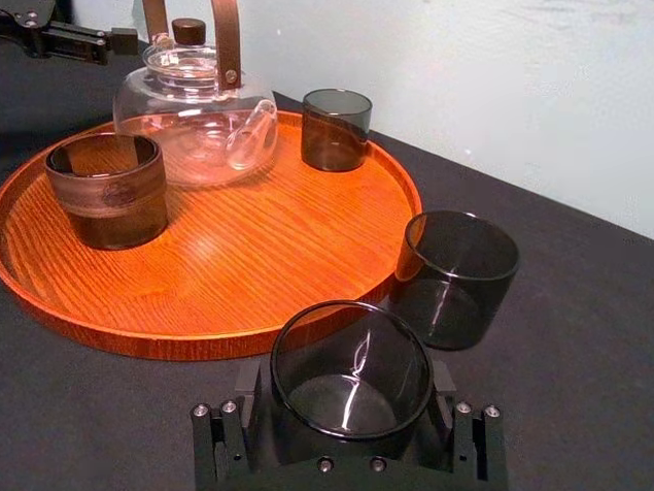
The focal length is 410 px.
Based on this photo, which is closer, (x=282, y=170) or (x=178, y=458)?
(x=178, y=458)

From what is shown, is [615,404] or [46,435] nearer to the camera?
[46,435]

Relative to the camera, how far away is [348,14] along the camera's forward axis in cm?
45.6

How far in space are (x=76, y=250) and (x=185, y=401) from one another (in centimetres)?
14.8

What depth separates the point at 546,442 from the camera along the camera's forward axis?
0.197m

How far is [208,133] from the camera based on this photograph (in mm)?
318

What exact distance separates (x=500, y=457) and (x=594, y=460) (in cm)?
9.1

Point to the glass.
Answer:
[352, 382]

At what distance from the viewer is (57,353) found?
21.7 centimetres

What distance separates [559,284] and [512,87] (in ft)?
0.648

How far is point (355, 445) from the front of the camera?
149mm

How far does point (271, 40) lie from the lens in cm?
54.3

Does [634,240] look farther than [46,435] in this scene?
Yes

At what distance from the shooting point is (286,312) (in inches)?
9.74

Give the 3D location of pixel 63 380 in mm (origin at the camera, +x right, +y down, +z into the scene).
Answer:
(-135, 69, 205)

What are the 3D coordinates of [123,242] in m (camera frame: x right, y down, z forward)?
(-0.140, -0.002, 0.278)

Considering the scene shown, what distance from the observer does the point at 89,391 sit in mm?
201

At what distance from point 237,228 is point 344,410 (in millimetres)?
171
